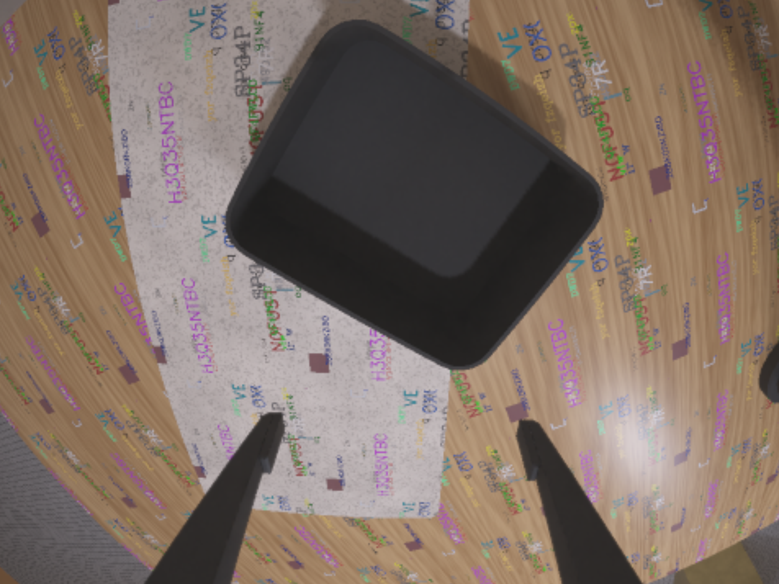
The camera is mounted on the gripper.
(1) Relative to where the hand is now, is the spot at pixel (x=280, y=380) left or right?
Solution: left
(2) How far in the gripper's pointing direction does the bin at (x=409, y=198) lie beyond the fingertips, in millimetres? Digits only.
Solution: 237
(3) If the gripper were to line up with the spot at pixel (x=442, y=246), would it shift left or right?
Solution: right
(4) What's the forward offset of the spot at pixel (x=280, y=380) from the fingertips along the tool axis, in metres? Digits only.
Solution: 0.239
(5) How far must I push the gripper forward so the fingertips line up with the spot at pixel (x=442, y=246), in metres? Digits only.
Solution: 0.238
